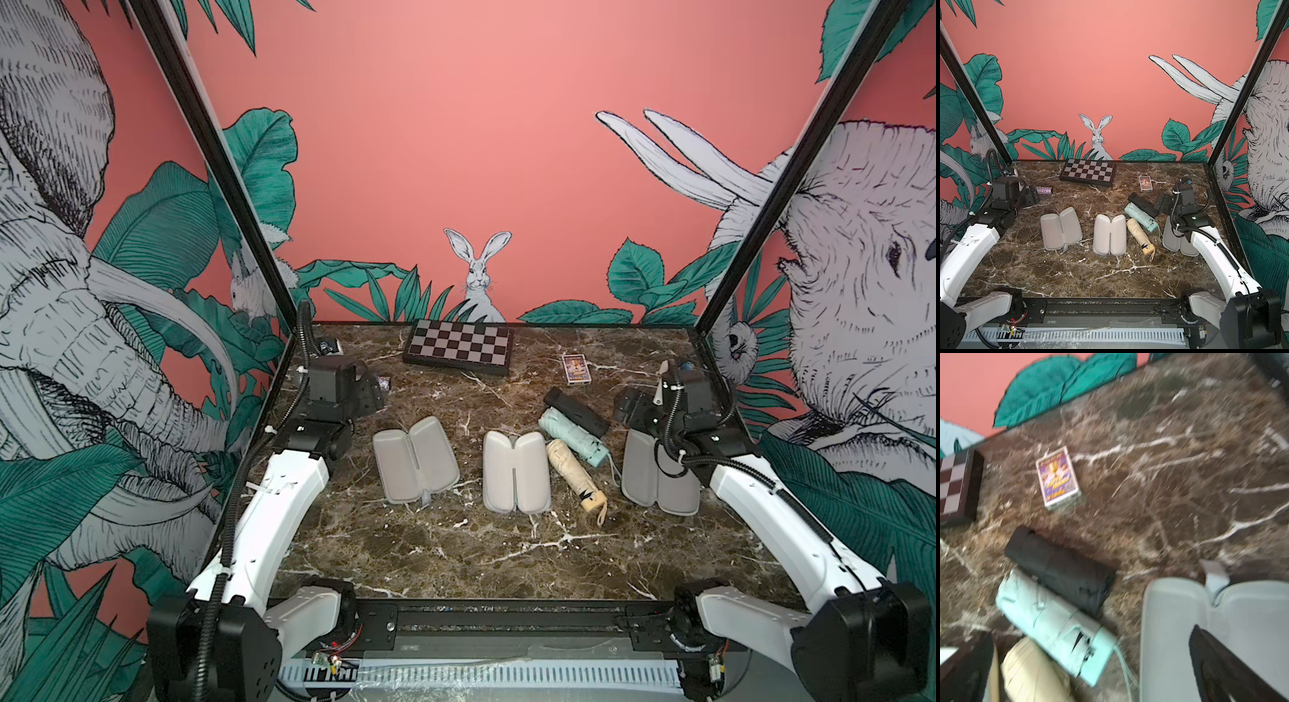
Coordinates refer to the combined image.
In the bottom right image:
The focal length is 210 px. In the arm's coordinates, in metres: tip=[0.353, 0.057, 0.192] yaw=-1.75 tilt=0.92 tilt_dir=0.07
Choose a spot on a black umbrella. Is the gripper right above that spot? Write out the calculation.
Black umbrella: at (1061, 573)
Spot straight below the gripper: (1138, 629)
Error right in the picture ≈ -0.086 m
Error up in the picture ≈ 0.061 m
Picture right, in the arm's axes = (cos(yaw), sin(yaw)) = (cos(-1.75), sin(-1.75)) = (-0.178, -0.984)
Picture up, in the arm's axes = (-sin(yaw), cos(yaw)) = (0.984, -0.178)
Move = error right × picture right + error up × picture up = -0.086 × (-0.178, -0.984) + 0.061 × (0.984, -0.178) = (0.075, 0.074) m
Target = tip + move = (0.353, 0.057) + (0.075, 0.074) = (0.428, 0.131) m
Length of the move = √(0.075² + 0.074²) = 0.105 m
Lined up (within 0.02 m)? 0.105 ≥ 0.02, so no
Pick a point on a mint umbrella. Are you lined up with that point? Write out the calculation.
Mint umbrella: at (1051, 621)
Spot straight below the gripper: (1138, 629)
Error right in the picture ≈ -0.096 m
Error up in the picture ≈ 0.008 m
Picture right, in the arm's axes = (cos(yaw), sin(yaw)) = (cos(-1.75), sin(-1.75)) = (-0.178, -0.984)
Picture up, in the arm's axes = (-sin(yaw), cos(yaw)) = (0.984, -0.178)
Move = error right × picture right + error up × picture up = -0.096 × (-0.178, -0.984) + 0.008 × (0.984, -0.178) = (0.025, 0.093) m
Target = tip + move = (0.353, 0.057) + (0.025, 0.093) = (0.378, 0.150) m
Length of the move = √(0.025² + 0.093²) = 0.096 m
Lined up (within 0.02 m)? 0.096 ≥ 0.02, so no
